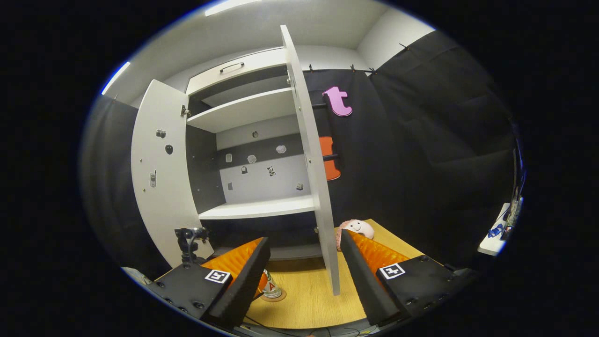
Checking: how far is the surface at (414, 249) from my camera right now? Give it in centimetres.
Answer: 44.8 centimetres
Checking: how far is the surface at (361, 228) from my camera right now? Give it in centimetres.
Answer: 66.6 centimetres
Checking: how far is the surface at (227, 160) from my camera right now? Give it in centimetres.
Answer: 80.6 centimetres
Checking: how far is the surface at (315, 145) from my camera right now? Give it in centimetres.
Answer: 21.8 centimetres
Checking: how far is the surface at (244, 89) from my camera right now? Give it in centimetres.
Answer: 60.4 centimetres
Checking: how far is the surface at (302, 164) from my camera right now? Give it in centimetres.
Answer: 81.4 centimetres
